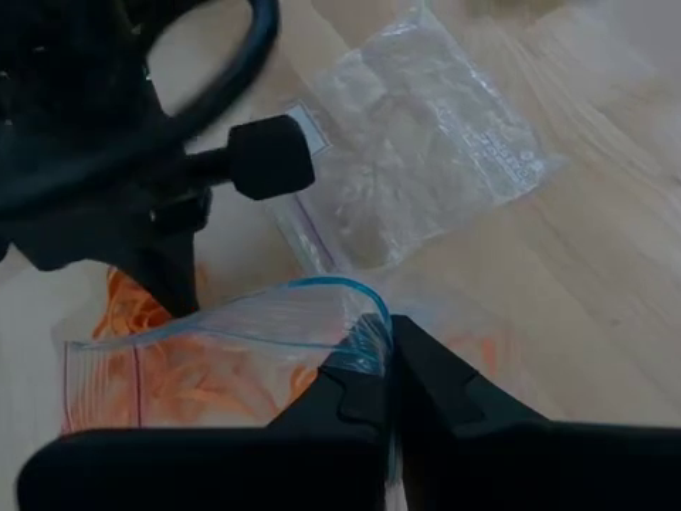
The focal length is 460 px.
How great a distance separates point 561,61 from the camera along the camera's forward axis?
0.976 feet

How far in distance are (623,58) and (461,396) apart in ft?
1.01

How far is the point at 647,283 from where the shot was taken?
0.24 m

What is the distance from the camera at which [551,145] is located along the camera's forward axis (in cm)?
27.9

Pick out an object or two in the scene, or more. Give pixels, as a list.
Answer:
- empty clear bag (426,142)

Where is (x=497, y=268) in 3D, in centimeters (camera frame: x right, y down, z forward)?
(9.0, 0.8, 26.3)

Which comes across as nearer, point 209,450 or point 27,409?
point 209,450

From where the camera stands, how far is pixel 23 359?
1.081 feet

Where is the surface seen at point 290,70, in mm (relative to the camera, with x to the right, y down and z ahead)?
(-39, -144, 356)

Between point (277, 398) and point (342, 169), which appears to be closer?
point (277, 398)

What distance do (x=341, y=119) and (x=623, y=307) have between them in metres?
0.21

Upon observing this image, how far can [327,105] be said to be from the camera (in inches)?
13.15

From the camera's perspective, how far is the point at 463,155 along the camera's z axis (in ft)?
0.96

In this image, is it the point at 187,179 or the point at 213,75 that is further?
the point at 213,75

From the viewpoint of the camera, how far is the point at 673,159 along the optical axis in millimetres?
258

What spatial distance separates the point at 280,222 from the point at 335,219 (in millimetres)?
39

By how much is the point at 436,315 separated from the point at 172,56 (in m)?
0.32

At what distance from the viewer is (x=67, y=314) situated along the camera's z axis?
13.12 inches
